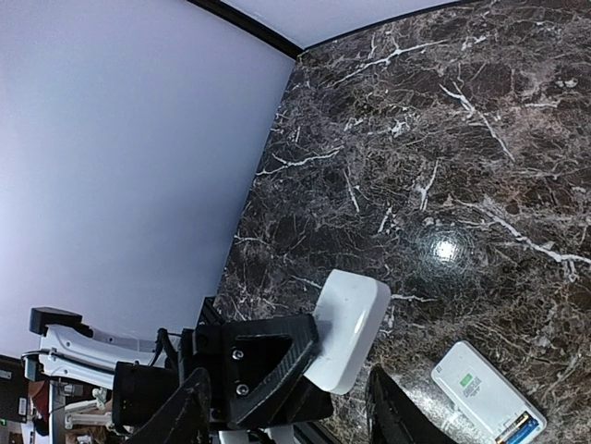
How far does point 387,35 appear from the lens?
0.508 meters

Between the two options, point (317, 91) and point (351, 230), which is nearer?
point (351, 230)

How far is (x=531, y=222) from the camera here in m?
0.265

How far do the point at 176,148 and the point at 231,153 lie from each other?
13.9 cm

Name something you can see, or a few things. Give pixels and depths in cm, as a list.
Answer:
- batteries (521,429): 19.9 cm

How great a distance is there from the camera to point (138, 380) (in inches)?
8.23

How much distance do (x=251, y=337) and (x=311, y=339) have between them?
1.92 inches

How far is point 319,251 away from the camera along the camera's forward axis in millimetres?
520

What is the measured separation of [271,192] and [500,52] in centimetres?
52.0

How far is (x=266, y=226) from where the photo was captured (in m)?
0.672

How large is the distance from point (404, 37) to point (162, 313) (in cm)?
81.6

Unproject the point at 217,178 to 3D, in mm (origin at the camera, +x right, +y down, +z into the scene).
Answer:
(-171, -108, 765)

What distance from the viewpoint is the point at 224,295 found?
29.21 inches

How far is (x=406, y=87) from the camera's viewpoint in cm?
44.8

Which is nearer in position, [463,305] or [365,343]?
[365,343]

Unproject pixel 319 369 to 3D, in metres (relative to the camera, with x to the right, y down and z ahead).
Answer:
(0.015, 0.066, 0.133)

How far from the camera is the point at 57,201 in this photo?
57.1cm

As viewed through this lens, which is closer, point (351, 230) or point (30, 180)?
point (351, 230)
